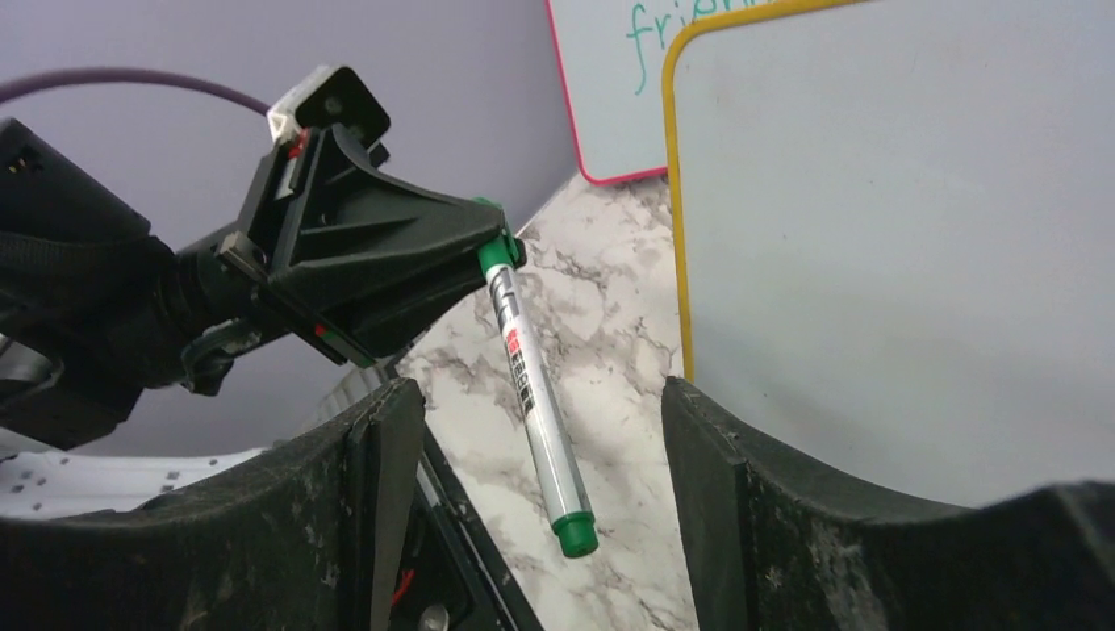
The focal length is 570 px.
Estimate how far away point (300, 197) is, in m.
0.229
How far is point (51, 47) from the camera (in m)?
0.468
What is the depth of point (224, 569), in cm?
6.1
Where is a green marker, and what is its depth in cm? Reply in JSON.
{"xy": [551, 450], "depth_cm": 15.4}
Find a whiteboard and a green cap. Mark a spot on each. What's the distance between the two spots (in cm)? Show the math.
Whiteboard: at (892, 125), depth ≈ 19.5 cm
Green cap: at (575, 531), depth ≈ 14.2 cm
Difference across the image ≈ 16.3 cm
Depth difference = 19.5 - 14.2 = 5.3 cm
Straight-line distance = √(difference across the image² + depth difference²) = √(16.3² + 5.3²) = 17.1 cm
